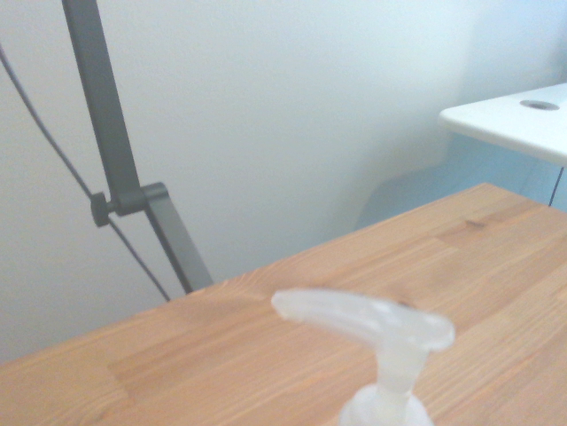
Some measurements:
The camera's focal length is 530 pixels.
### Measure the point at (513, 86) to the point at (139, 82), straight line. (Unit: inches) Number only.
37.4

### Which has more distance from the camera: the point at (330, 398) or the point at (513, 86)?
point at (513, 86)

### For the point at (212, 390) and the point at (454, 303), whose distance to the camera is larger?
point at (454, 303)

